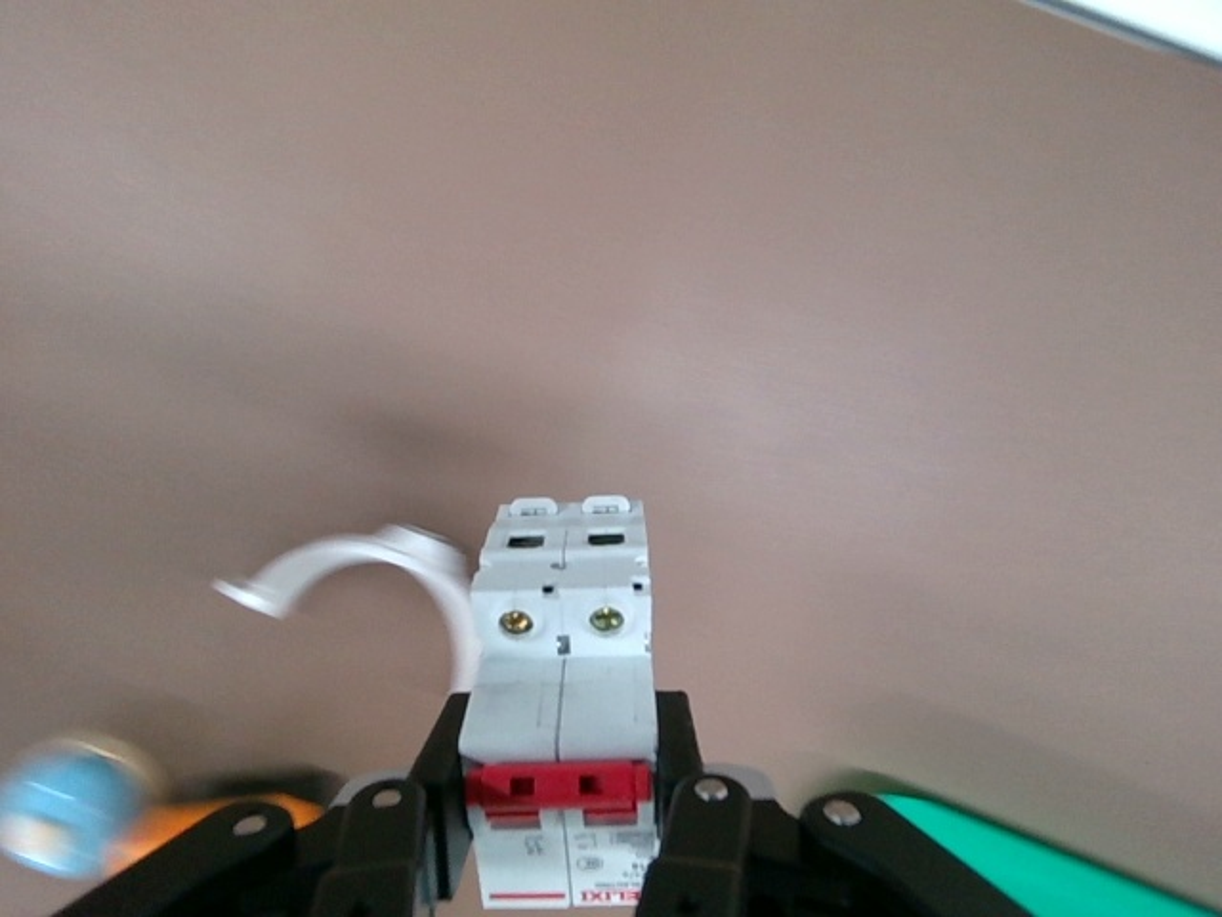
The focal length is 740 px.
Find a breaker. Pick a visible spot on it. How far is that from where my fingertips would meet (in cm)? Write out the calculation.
Where the fingertips would meet: at (566, 730), depth ≈ 16.4 cm
Breaker: at (558, 744), depth ≈ 13.2 cm
Ahead = object depth - fingertip depth = 13.2 - 16.4 = -3.2 cm
Right of the fingertips ≈ 0.1 cm
Down from the fingertips ≈ -0.9 cm
Straight-line distance = √(ahead² + right² + down²) = √((-3.2)² + 0.1² + (-0.9)²) = 3.3 cm
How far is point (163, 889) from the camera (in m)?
0.094
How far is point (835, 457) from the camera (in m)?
0.373
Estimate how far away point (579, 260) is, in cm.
36.7
